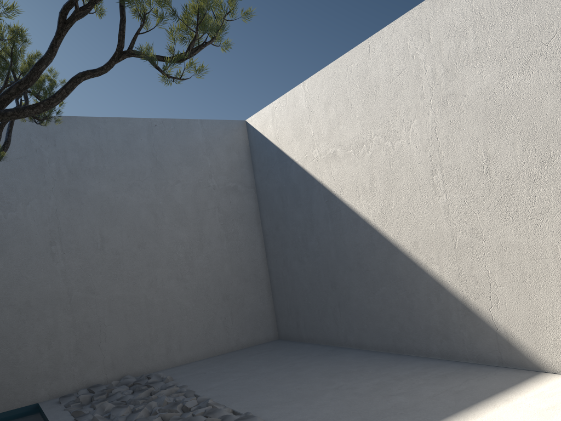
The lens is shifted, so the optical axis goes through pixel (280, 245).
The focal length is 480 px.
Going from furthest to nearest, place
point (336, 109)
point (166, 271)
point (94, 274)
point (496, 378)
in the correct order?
point (166, 271) → point (94, 274) → point (336, 109) → point (496, 378)

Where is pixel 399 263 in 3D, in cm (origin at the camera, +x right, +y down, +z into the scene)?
(102, 16, 417)

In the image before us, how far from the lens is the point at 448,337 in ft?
12.6

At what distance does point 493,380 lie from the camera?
320cm

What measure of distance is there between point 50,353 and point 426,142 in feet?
12.8

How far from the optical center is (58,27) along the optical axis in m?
1.48

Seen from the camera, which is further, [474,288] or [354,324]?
[354,324]

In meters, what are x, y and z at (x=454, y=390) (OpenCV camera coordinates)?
(1.12, 0.93, 3.12)

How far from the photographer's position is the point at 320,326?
206 inches

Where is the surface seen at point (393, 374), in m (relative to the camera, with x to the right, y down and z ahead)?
(0.86, 0.98, 3.68)

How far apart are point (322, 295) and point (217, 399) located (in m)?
1.81

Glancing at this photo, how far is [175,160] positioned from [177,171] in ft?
0.44

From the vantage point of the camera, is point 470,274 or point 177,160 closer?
point 470,274

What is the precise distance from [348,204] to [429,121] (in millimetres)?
1169

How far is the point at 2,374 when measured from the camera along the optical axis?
14.5 feet

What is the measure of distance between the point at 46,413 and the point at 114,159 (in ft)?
8.42

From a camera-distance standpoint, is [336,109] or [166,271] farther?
[166,271]

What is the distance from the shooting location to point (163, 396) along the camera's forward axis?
3.88 m

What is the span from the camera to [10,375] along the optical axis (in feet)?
14.6

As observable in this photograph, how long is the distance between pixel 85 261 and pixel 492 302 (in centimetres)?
377

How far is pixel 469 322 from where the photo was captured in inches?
143

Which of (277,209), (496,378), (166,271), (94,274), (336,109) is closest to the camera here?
(496,378)

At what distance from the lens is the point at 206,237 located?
5622 millimetres
